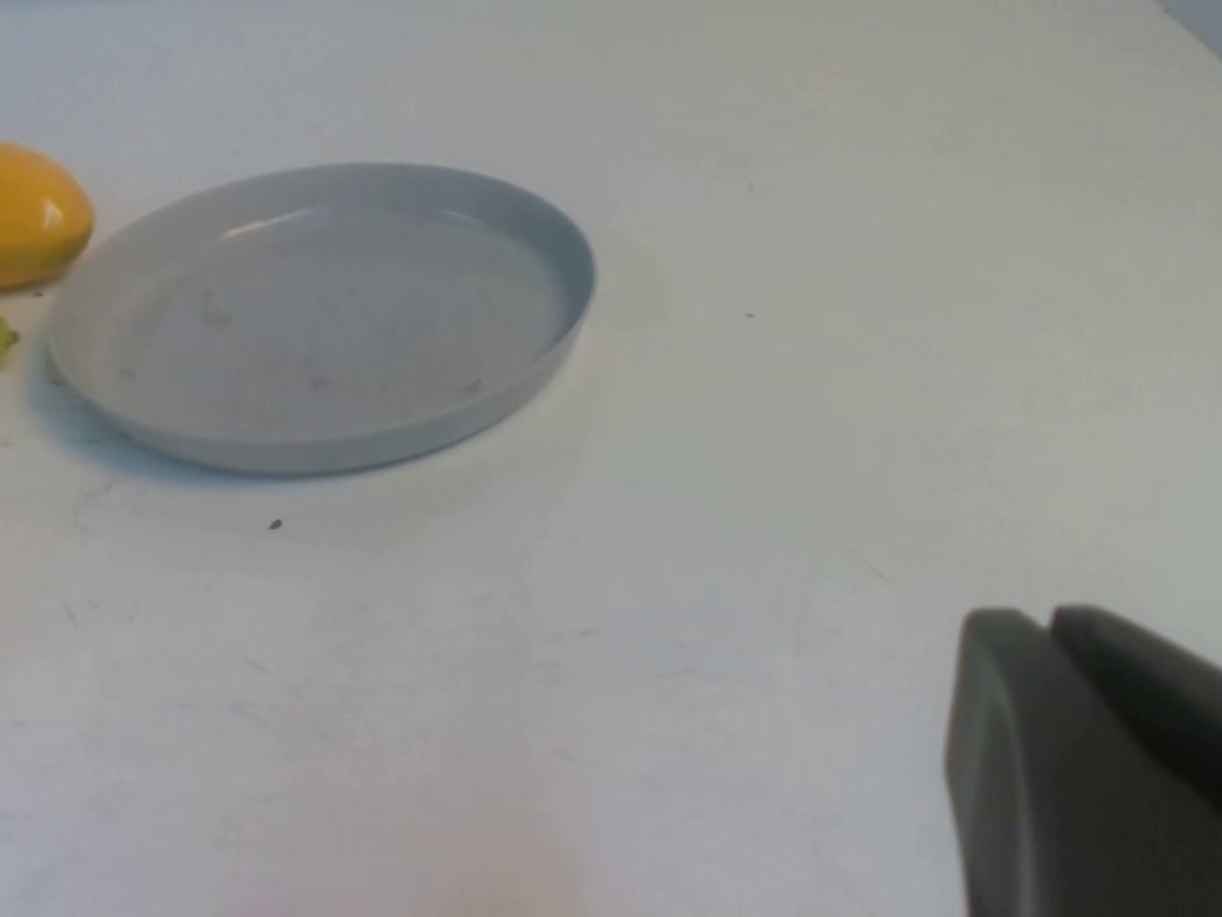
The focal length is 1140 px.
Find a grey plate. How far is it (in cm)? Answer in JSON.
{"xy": [327, 325], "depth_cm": 42.7}
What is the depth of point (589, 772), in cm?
27.6
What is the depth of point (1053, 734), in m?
0.09
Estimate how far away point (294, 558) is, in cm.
33.2
